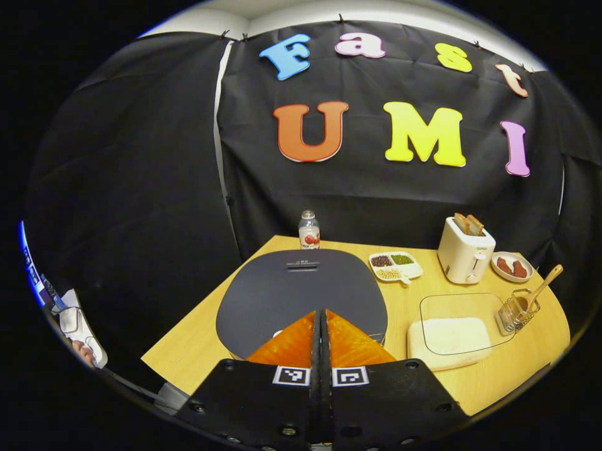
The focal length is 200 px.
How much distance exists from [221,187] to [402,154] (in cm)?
81.8

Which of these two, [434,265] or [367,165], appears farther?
[367,165]

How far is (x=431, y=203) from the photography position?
26.06 inches

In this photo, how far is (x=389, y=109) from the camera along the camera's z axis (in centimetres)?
58.9

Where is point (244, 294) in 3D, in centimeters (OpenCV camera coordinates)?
(-7.6, 10.0, 23.9)

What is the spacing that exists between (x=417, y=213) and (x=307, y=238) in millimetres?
461

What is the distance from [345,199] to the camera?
77.3 cm

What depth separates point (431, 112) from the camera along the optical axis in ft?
1.734

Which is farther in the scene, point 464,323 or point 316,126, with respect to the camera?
point 316,126

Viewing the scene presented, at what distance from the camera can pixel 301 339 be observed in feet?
0.323

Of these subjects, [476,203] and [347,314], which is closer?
[347,314]

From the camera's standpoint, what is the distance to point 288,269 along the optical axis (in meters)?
0.288

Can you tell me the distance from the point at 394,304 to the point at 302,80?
982mm

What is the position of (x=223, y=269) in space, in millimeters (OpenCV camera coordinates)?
(-414, 260, 979)

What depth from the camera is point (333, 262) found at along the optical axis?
0.959 feet

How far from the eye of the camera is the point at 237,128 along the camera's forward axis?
0.793 meters

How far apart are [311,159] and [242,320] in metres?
0.713
